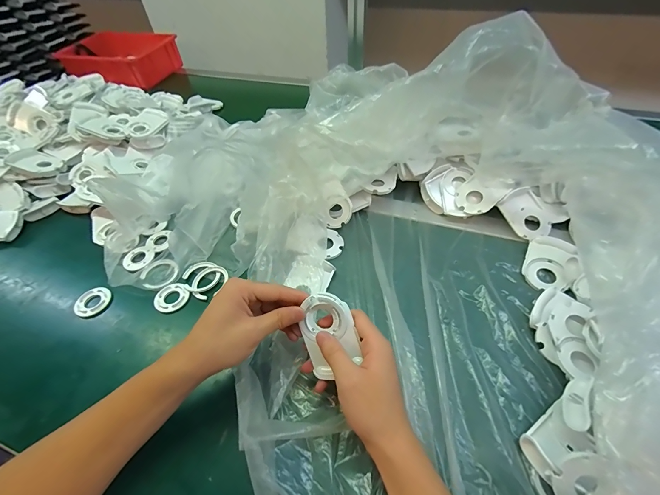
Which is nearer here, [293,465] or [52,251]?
[293,465]

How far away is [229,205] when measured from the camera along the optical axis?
1.739 ft

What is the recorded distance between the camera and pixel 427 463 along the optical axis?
251mm

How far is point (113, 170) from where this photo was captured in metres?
0.534

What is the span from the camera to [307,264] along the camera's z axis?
42.2cm

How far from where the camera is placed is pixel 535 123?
428mm

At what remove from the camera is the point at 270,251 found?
417mm

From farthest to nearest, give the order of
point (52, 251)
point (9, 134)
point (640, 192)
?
point (9, 134), point (52, 251), point (640, 192)

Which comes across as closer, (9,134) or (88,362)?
(88,362)

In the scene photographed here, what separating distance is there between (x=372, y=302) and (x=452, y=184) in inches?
9.79

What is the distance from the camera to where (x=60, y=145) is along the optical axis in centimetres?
61.4

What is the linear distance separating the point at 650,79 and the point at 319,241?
199.2cm

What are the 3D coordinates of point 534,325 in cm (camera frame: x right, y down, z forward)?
(23.7, 9.0, 36.6)

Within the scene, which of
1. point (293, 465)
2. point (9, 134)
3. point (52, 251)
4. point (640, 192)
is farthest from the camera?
point (9, 134)

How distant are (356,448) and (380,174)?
372 millimetres

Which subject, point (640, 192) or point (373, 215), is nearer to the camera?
point (640, 192)

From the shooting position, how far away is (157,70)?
98.2 cm

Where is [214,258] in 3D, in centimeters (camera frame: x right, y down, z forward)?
(-17.2, 1.6, 47.1)

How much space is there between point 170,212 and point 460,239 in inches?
16.78

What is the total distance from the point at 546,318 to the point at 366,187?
293 mm

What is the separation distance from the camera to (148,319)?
1.332ft

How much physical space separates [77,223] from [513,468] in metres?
0.691

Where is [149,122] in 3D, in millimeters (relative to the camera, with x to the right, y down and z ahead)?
(-343, -238, 603)
